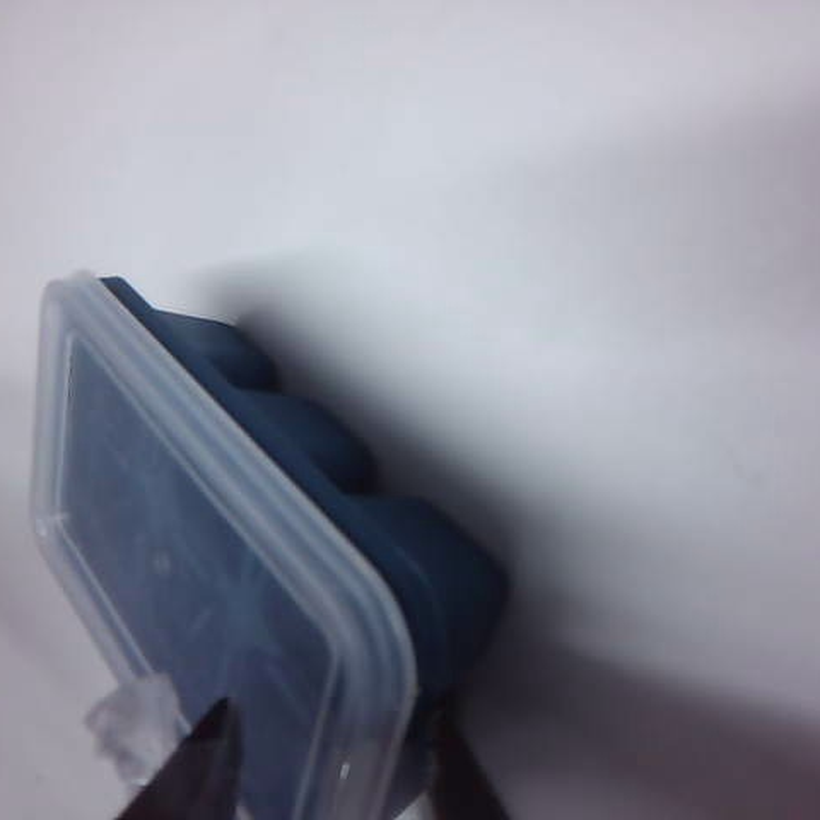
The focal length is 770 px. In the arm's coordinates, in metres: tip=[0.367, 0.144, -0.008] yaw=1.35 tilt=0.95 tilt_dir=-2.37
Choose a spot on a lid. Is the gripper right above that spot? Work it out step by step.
Lid: pixel (207, 576)
Spot straight below the gripper: (372, 694)
Gap right in the image ≈ -0.039 m
Gap up in the image ≈ 0.007 m
Image right, in the arm's axes = (cos(yaw), sin(yaw)) = (cos(1.35), sin(1.35)) = (0.219, 0.976)
Image up, in the arm's axes = (-sin(yaw), cos(yaw)) = (-0.976, 0.219)
Move = gap right · image right + gap up · image up = -0.039 · (0.219, 0.976) + 0.007 · (-0.976, 0.219) = (-0.015, -0.037) m
Goal = tip + move = (0.367, 0.144) + (-0.015, -0.037) = (0.352, 0.107) m
Length of the move = √((-0.015)² + (-0.037)²) = 0.040 m
Lined up (within 0.02 m)? 0.040 ≥ 0.02, so no
